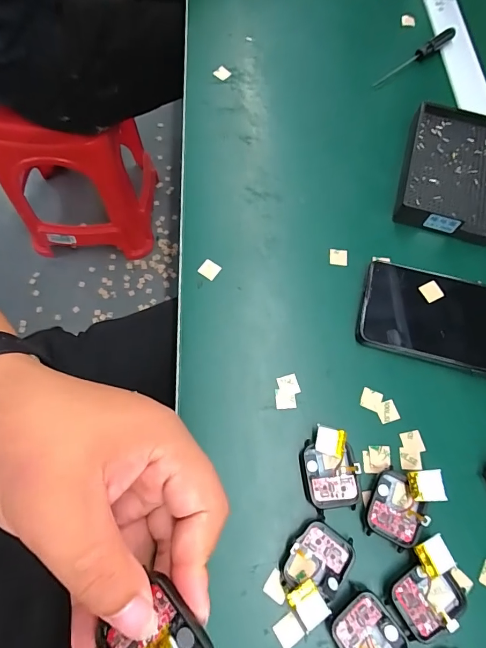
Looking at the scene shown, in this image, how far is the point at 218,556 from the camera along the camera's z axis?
0.258 meters

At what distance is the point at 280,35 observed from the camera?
17.78 inches

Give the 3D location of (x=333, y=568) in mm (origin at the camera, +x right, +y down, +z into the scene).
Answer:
(60, 161, 254)

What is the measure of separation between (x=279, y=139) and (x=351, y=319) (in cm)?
20.5

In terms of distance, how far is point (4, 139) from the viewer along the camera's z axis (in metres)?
0.780

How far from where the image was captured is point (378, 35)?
1.515 ft

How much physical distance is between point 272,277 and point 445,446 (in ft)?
0.621

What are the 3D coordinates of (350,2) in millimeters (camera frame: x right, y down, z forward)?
(134, -401, 482)

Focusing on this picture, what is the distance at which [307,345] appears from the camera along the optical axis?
31.7cm

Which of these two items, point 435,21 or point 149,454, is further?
point 435,21

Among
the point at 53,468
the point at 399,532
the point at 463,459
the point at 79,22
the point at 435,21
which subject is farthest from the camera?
the point at 79,22

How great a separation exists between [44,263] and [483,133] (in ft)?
3.662

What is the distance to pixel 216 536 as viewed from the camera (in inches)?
6.38

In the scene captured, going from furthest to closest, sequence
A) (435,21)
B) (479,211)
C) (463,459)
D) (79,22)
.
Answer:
(79,22)
(435,21)
(479,211)
(463,459)

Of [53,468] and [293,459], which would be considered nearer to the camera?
[53,468]

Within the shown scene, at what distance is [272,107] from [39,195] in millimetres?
1094

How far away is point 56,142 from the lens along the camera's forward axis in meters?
0.786

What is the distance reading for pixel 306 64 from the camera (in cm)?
43.8

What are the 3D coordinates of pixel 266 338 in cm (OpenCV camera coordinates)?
(1.9, 1.2, 31.7)

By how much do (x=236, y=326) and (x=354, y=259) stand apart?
0.413ft

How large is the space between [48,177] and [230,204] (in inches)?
45.28

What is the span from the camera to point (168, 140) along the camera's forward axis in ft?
4.406

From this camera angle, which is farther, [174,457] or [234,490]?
[234,490]
